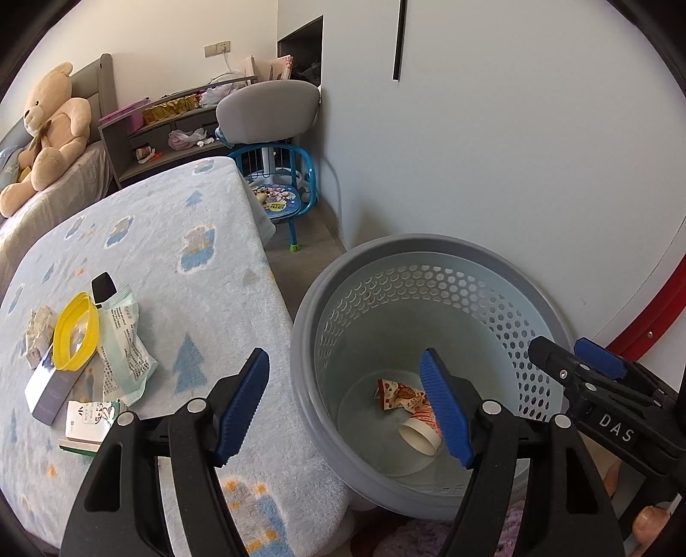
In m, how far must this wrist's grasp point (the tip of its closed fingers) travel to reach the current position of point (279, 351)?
0.09

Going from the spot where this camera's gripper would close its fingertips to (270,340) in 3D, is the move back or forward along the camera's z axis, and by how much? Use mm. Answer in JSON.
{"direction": "forward", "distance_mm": 78}

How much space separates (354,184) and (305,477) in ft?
2.39

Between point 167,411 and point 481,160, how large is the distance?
1.483 feet

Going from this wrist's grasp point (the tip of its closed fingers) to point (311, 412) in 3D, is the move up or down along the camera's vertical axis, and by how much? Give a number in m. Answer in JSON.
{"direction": "down", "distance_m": 0.037}

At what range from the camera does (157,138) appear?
101.0 centimetres

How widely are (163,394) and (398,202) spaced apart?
1.751 ft

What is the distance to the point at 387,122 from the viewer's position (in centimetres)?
46.9

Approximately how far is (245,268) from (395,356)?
0.26 metres

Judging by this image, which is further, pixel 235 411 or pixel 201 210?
pixel 201 210

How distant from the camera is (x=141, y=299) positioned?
22.7cm

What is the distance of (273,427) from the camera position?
16.2 cm

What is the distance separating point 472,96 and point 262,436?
0.45m

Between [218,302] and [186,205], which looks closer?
[218,302]

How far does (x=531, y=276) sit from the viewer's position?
275 mm

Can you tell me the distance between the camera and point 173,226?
0.32 meters

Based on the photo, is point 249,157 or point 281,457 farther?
point 249,157

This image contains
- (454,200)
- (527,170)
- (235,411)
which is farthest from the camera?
(454,200)

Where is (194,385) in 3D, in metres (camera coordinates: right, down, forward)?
(-0.120, 0.074, 0.176)

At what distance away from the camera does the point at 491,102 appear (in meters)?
0.23

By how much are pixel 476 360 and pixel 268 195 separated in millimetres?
838

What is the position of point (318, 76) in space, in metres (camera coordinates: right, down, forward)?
(-0.137, -1.141, 1.044)

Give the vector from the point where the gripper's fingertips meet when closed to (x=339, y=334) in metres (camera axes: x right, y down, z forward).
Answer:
(-0.005, 0.010, 0.150)

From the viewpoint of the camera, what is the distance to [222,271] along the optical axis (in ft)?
0.85

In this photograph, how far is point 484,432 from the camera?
6.4 centimetres

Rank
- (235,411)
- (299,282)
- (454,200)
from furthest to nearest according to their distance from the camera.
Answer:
(299,282)
(454,200)
(235,411)

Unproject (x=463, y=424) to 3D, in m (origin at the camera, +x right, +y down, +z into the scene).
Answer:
(0.037, 0.041, 0.068)
